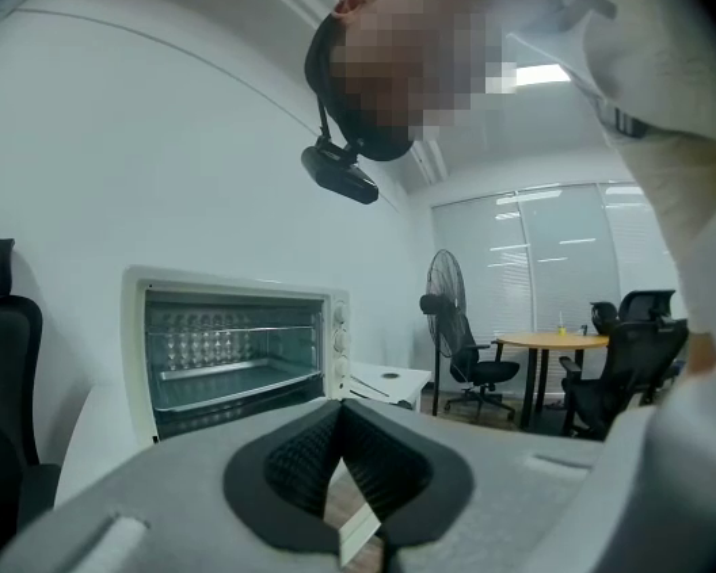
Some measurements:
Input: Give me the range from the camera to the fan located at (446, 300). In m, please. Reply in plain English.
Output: That's 1.51 m.
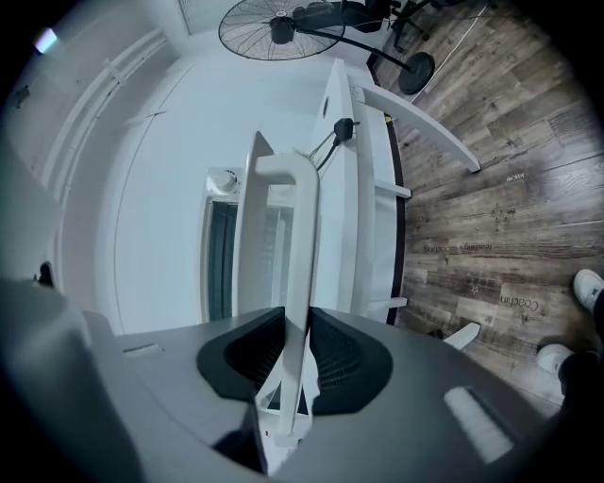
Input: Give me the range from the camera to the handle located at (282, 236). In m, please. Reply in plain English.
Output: That's 0.32 m.
